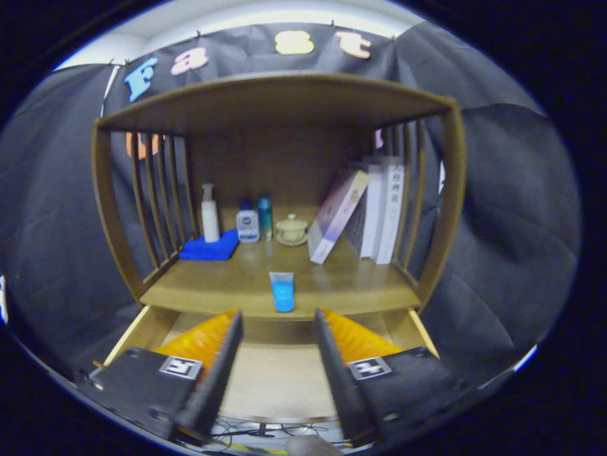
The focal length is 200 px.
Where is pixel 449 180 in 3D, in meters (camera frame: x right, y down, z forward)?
(0.222, -0.081, 0.238)

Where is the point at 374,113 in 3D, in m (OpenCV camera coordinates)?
(0.151, -0.262, 0.329)

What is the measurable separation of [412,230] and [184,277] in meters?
0.484

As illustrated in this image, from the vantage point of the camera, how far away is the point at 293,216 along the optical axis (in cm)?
55.1

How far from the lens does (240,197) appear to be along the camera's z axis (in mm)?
554

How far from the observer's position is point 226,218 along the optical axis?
573mm

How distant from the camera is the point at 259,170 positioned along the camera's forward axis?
530 mm

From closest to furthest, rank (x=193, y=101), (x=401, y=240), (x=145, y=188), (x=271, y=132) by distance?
1. (x=193, y=101)
2. (x=401, y=240)
3. (x=271, y=132)
4. (x=145, y=188)

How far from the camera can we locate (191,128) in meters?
0.378

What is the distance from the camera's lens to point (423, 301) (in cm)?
29.3

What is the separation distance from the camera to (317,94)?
0.836 feet

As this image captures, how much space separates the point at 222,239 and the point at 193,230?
106mm

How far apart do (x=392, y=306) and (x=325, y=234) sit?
216 mm

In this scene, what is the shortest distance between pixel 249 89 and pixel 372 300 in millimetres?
433

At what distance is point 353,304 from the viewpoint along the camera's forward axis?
31.6 centimetres

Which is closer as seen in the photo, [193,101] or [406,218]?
[193,101]

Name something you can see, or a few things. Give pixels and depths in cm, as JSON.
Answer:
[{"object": "countertop", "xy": [226, 287], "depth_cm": 35.5}, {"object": "blue cloth", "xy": [210, 248], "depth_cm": 46.4}, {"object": "lidded cup", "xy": [291, 229], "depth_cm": 51.1}, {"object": "small blue tube", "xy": [282, 292], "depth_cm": 30.8}, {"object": "small white bottle", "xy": [247, 223], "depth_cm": 53.8}, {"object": "white pump bottle", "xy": [210, 214], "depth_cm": 51.8}]

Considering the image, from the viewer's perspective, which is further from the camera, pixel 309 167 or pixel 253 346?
pixel 309 167
